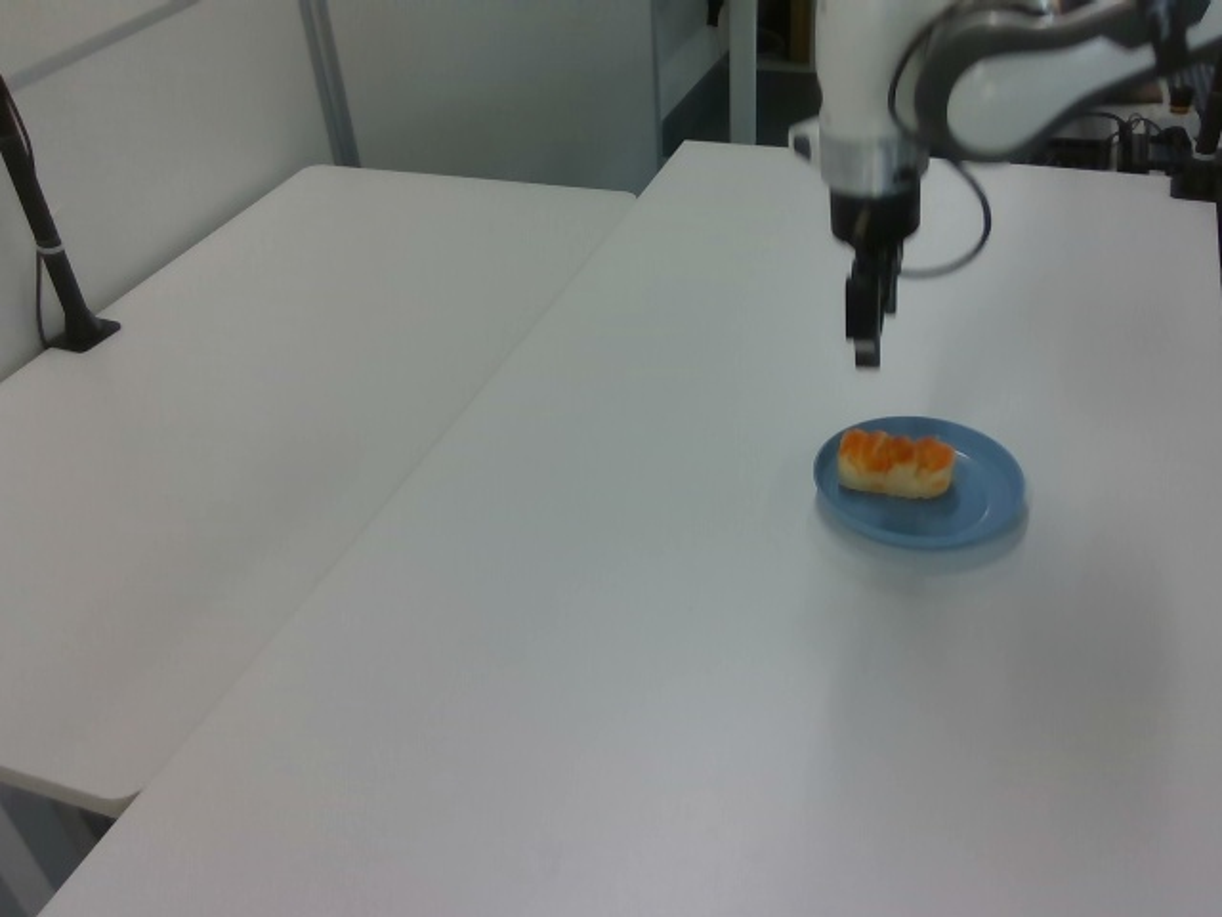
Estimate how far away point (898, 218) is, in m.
0.962
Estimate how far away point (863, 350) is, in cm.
102.0
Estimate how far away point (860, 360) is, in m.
1.027
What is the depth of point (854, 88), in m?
0.890
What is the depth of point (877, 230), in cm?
96.5
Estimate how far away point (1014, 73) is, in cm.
77.6
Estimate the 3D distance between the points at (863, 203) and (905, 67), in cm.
11.8
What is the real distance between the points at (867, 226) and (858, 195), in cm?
2.8
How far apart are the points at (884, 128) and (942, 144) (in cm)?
8.0
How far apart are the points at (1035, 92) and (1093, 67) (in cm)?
3.9
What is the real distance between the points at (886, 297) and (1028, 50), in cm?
26.7
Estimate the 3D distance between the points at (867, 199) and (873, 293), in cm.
8.1
